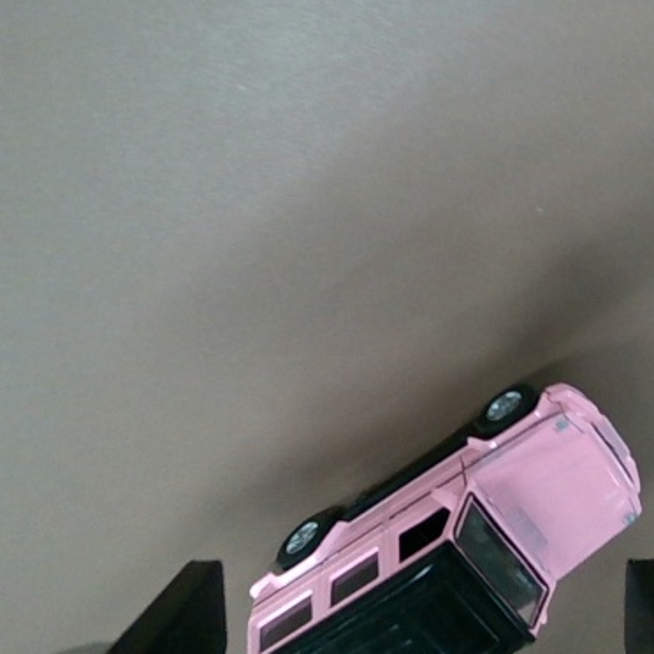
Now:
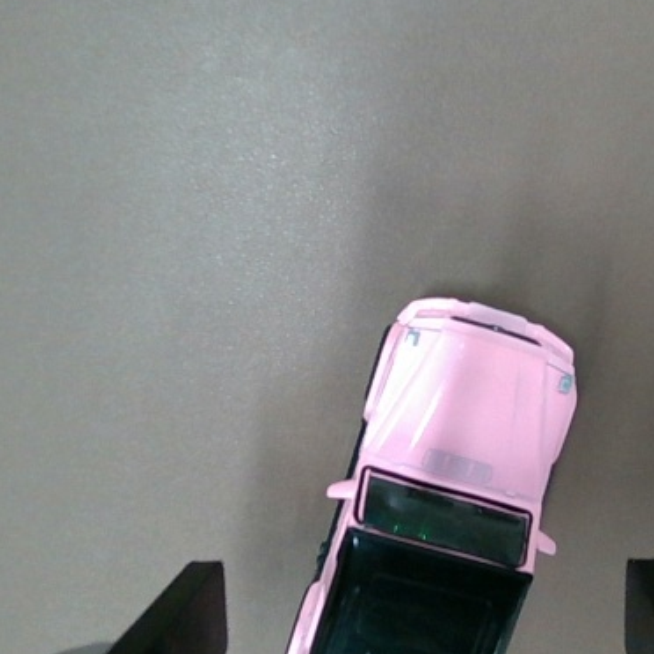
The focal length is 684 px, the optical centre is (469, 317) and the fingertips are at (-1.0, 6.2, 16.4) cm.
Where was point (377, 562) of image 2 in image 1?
[451, 573]
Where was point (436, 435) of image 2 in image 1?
[526, 497]
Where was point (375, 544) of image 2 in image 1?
[457, 560]
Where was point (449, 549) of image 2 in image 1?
[495, 589]
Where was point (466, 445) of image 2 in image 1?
[540, 517]
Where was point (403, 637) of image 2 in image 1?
[429, 632]
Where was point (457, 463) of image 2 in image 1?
[528, 526]
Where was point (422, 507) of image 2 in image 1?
[489, 544]
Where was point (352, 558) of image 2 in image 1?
[439, 562]
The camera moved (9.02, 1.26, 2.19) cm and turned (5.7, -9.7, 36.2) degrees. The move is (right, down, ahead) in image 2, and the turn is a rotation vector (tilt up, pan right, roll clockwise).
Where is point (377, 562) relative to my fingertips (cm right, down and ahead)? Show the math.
In image 1: (451, 573)
Lens distortion: small
With the camera's turn undone = (451, 573) rotated by (-5.7, 9.7, -36.2) degrees = (751, 579)
Parallax in x = 751 - 377 = 374 px
Pixels from centre = 751 - 469 = 282 px
Depth = (focal length · move right - pixels from centre · move ahead) / parallax = (684 · 9.02 - 282 · 2.19) / 374 = (6169.68 - 617.58) / 374 = 5552.1 / 374 = 14.8 cm
Right of the camera = (x - centre x) · depth / focal length = (377 - 469) · 14.8 / 684 = -2.0 cm
Down from the camera = (y - centre y) · depth / focal length = (562 - 317) · 14.8 / 684 = 5.3 cm
From the fingertips = (right, down, depth) - fingertips = (-2.0, 5.3, 14.8) - (-1.0, 6.2, 16.4) = (-1.0, -0.9, -1.6) cm
Between the fingers? maybe
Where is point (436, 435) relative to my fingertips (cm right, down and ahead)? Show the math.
In image 1: (526, 497)
Lens distortion: small
With the camera's turn undone = (526, 497) rotated by (-5.7, 9.7, -36.2) degrees = (767, 465)
Parallax in x = 767 - 436 = 331 px
Pixels from centre = 767 - 469 = 298 px
Depth = (focal length · move right - pixels from centre · move ahead) / parallax = (684 · 9.02 - 298 · 2.19) / 331 = (6169.68 - 652.62) / 331 = 5517.06 / 331 = 16.7 cm
Right of the camera = (x - centre x) · depth / focal length = (436 - 469) · 16.7 / 684 = -0.8 cm
Down from the camera = (y - centre y) · depth / focal length = (435 - 317) · 16.7 / 684 = 2.9 cm
From the fingertips = (right, down, depth) - fingertips = (-0.8, 2.9, 16.7) - (-1.0, 6.2, 16.4) = (0.2, -3.3, 0.3) cm
Between the fingers? no
